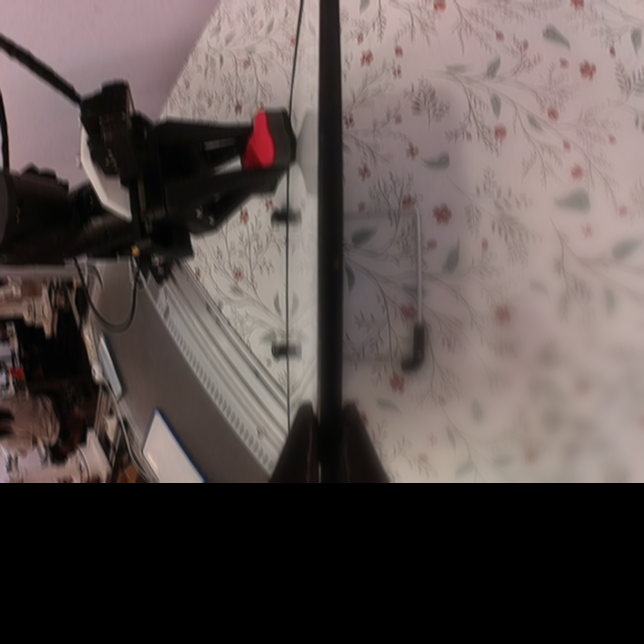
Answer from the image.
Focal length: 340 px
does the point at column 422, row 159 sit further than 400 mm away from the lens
No.

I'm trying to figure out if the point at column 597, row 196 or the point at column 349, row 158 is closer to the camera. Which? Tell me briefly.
The point at column 597, row 196.

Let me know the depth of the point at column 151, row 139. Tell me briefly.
Somewhere near 208 mm.

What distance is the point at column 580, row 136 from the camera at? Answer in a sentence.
The point at column 580, row 136 sits about 228 mm away.

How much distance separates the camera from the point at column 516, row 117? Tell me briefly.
Depth: 260 mm.

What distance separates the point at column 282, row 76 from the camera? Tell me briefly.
Estimated at 421 mm.

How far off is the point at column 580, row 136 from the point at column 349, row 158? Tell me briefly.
Roughly 231 mm.

